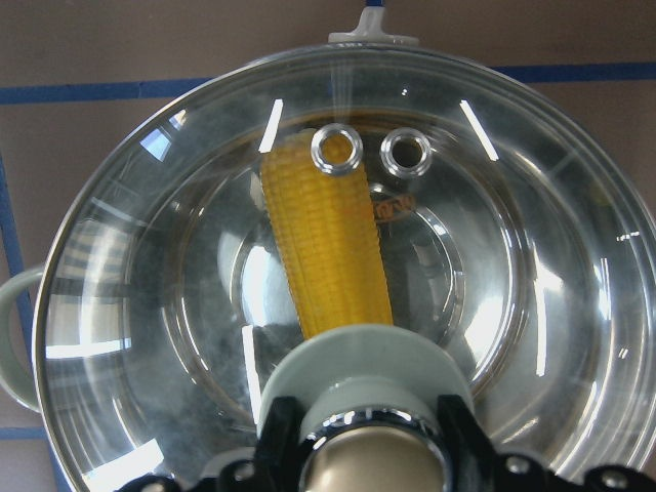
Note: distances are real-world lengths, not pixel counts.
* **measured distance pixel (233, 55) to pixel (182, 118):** 13.3 cm
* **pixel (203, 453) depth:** 22.9 cm
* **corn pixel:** (329, 247)
